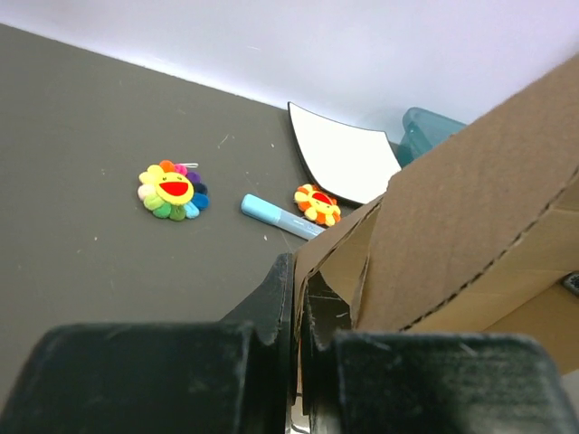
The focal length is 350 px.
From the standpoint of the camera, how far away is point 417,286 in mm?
69

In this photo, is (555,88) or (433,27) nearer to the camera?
(555,88)

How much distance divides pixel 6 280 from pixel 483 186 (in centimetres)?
31.6

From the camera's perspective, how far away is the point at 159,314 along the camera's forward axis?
0.289 metres

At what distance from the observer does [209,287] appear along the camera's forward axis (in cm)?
32.6

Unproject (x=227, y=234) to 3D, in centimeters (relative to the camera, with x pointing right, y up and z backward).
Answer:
(-7.1, -1.8, -37.7)

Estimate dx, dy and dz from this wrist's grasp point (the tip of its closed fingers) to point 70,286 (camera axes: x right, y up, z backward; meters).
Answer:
(-0.175, -0.034, -0.123)

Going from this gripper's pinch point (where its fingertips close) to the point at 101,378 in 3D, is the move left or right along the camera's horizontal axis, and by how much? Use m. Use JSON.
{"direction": "left", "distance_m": 0.018}

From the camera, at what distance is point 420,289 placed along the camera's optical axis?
68 mm

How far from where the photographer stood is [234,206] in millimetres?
410

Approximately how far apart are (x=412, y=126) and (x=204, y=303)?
1.600 feet

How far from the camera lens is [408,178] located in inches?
3.36

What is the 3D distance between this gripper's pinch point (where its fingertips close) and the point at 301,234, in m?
0.266

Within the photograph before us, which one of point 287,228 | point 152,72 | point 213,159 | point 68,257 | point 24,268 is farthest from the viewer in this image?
point 152,72

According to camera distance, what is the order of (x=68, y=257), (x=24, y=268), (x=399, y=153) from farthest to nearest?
(x=399, y=153) > (x=68, y=257) > (x=24, y=268)

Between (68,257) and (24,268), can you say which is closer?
(24,268)

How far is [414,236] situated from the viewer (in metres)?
0.075

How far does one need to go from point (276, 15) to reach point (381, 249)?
0.554 metres

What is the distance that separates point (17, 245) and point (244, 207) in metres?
0.206

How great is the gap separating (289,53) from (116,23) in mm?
260

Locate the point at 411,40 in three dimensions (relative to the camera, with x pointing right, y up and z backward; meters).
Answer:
(0.204, 0.309, -0.609)

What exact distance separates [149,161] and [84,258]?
145 millimetres

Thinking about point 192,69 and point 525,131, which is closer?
point 525,131

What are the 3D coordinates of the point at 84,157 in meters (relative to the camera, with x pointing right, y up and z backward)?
(-0.216, 0.062, -0.361)

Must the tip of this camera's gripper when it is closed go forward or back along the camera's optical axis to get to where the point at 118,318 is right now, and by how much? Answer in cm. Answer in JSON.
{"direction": "forward", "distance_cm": 12.3}

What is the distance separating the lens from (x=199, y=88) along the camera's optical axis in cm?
54.9

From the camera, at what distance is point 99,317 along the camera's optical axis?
10.51 inches
